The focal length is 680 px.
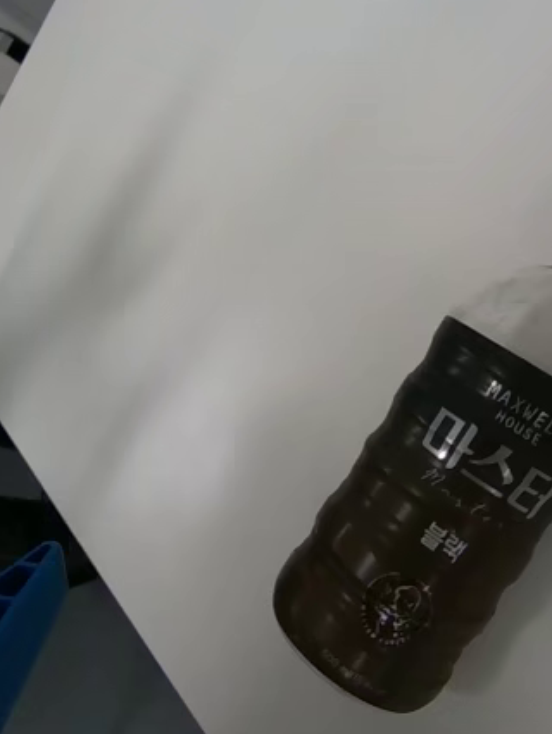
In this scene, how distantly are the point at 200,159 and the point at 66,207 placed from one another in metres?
0.173

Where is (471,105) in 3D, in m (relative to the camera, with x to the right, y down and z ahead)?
(0.096, -0.129, 0.328)

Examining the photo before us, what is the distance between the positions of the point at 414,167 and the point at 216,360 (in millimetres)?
154

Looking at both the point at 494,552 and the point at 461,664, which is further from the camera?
the point at 461,664

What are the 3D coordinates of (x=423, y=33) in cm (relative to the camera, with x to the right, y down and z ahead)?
(8.1, -18.3, 36.5)

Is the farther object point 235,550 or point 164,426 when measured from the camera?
point 164,426

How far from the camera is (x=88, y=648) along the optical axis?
168.2cm

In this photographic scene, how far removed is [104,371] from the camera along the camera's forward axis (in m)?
0.473

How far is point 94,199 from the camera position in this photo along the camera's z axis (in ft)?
1.840

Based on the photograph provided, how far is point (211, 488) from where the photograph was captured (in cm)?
36.9

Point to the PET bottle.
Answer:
(464,471)

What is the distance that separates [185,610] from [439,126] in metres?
0.281

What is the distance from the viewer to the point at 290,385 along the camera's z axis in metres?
0.353

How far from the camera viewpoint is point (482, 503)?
0.670 feet

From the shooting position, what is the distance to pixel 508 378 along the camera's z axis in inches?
7.99

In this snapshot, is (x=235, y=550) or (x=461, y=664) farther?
(x=235, y=550)

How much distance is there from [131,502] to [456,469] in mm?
254

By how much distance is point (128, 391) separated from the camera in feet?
1.463
